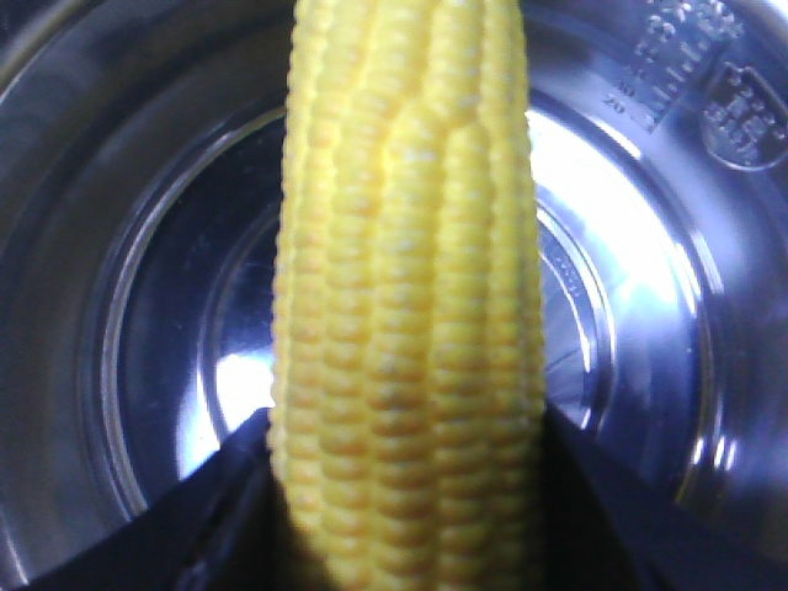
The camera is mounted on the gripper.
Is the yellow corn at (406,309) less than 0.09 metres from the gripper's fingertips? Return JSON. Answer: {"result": true}
